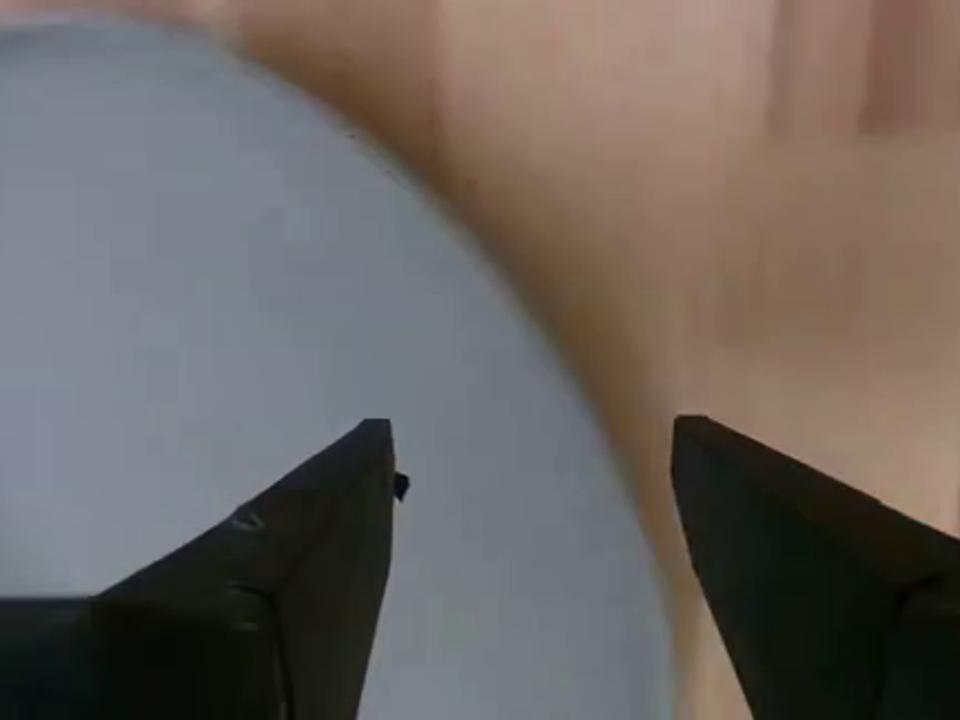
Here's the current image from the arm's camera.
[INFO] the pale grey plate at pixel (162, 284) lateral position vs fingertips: 8 centimeters left
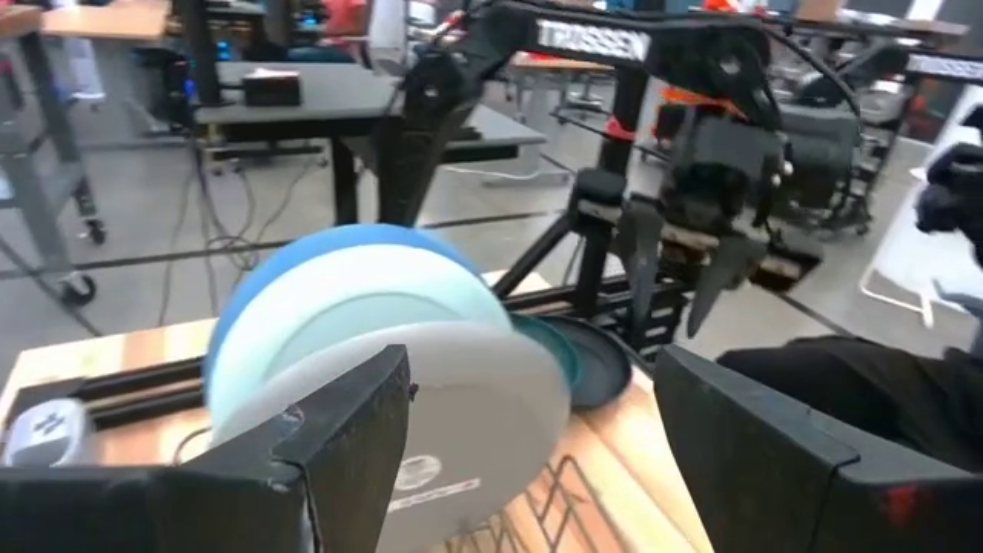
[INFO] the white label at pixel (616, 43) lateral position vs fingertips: 9 centimeters right
